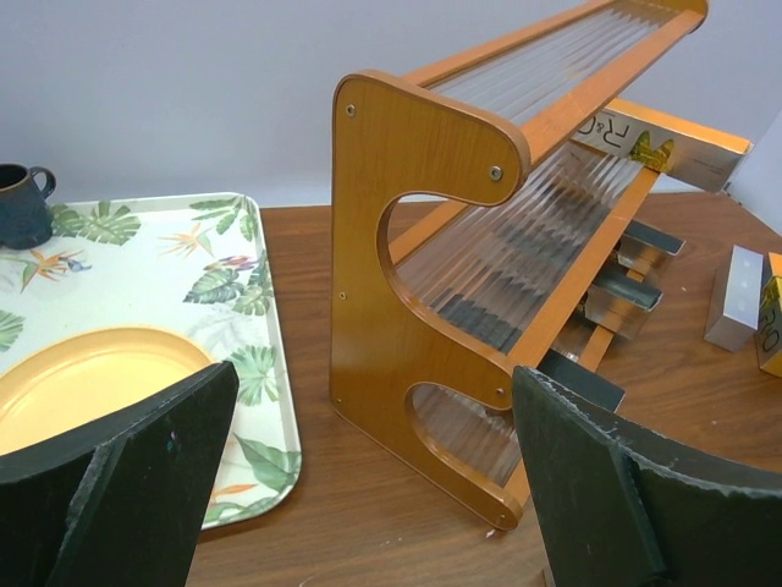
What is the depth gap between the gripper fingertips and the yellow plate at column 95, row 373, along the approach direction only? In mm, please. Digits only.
157
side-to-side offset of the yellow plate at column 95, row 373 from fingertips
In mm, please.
left: 268
